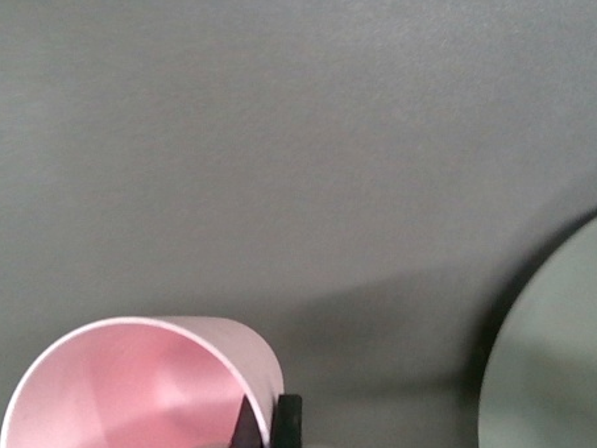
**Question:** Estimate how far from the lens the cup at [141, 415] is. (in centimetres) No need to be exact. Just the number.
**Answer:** 21

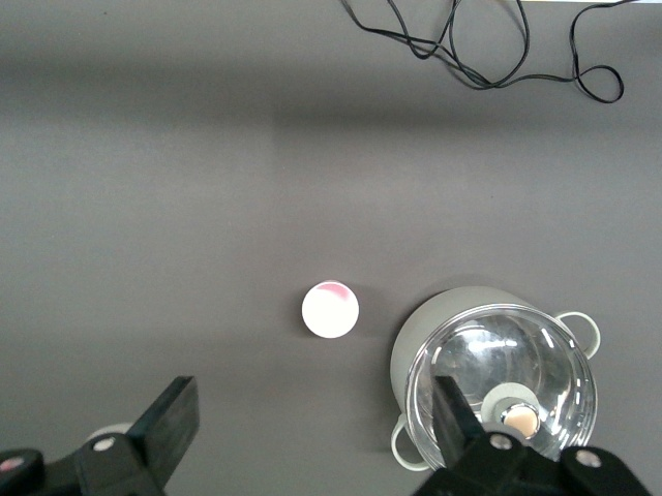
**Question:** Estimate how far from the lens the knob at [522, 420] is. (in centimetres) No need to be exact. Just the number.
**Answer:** 44

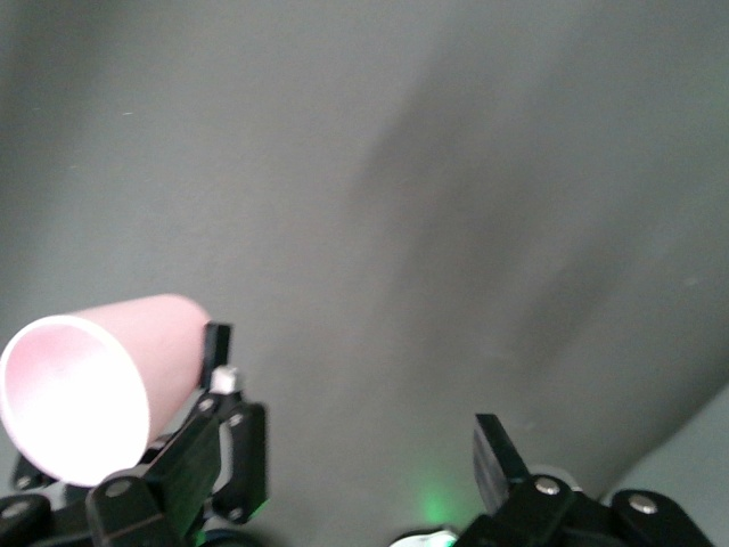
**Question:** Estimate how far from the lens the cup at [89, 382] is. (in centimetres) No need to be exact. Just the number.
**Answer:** 26

